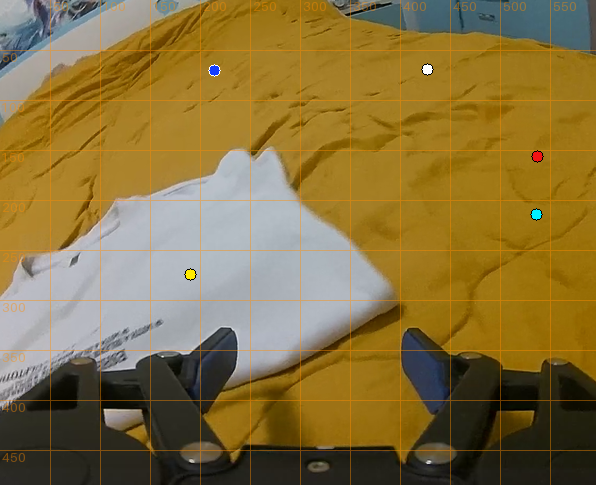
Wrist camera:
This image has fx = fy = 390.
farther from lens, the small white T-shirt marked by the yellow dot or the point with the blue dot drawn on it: point with the blue dot drawn on it
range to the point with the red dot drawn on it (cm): 24.3
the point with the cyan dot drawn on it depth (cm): 20.1
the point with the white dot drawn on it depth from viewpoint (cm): 46.8
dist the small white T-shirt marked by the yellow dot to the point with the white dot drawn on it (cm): 40.6
